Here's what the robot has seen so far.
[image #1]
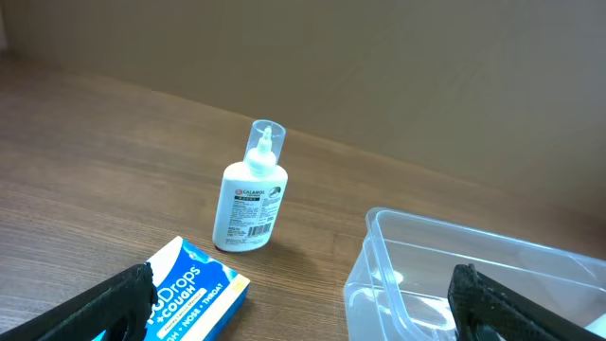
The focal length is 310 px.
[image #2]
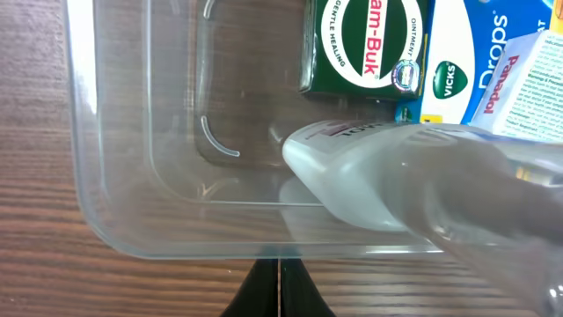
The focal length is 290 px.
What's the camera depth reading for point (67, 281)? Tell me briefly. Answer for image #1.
Maybe 9.5 inches.
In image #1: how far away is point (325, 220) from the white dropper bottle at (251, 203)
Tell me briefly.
I get 5.9 inches.
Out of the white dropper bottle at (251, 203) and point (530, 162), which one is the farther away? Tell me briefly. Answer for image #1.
Probably point (530, 162).
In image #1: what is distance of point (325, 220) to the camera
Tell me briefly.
It's roughly 15.9 inches from the lens.
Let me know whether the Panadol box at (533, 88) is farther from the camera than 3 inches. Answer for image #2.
Yes.
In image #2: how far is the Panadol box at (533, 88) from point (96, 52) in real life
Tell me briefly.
9.0 inches or so.
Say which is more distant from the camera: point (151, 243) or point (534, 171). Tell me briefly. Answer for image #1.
That's point (534, 171).
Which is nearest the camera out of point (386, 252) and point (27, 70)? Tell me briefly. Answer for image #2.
Point (27, 70) is closest.
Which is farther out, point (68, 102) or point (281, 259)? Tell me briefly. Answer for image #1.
My answer is point (68, 102).
